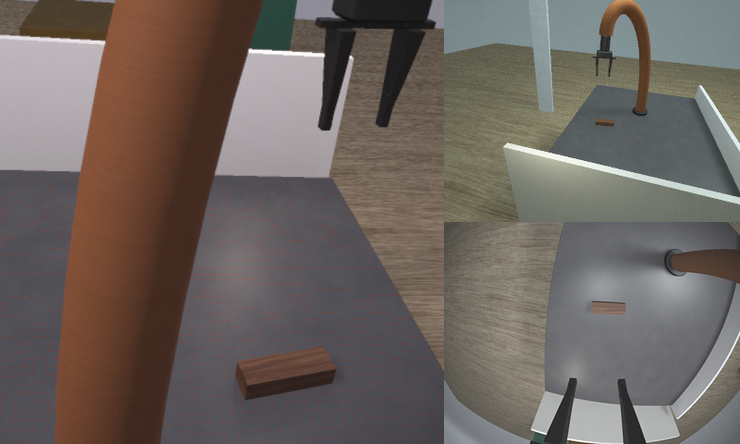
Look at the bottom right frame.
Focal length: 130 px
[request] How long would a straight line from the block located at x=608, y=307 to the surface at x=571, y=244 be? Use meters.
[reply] 0.220 m
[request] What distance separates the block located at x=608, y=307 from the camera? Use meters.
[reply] 0.367 m
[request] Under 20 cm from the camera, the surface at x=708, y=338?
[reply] no
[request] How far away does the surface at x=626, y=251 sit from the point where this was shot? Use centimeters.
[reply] 31.4 cm
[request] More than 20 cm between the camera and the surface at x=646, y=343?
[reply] yes
